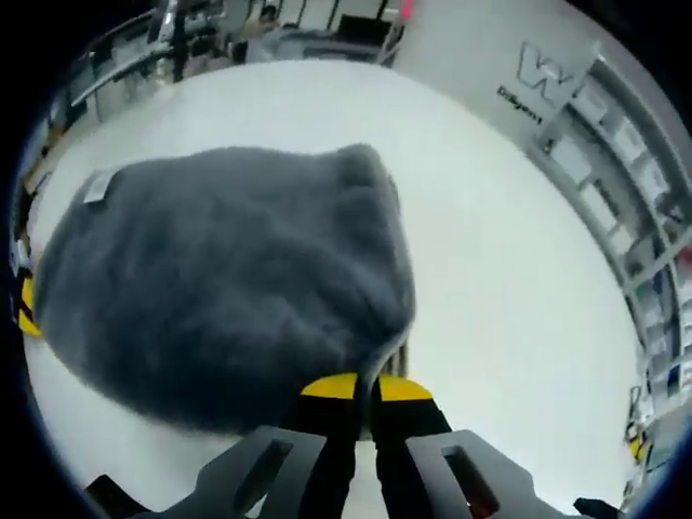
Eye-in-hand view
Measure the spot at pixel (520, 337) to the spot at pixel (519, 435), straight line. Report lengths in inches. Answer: approx 3.7 inches
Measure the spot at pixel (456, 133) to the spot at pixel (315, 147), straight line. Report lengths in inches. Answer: approx 13.1 inches
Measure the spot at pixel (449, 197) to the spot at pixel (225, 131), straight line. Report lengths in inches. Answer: approx 10.9 inches
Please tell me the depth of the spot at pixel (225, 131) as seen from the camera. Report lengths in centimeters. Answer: Roughly 19.9 centimeters.
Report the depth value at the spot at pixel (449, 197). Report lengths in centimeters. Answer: Maybe 23.7 centimeters.
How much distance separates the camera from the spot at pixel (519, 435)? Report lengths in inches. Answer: Roughly 4.8 inches.
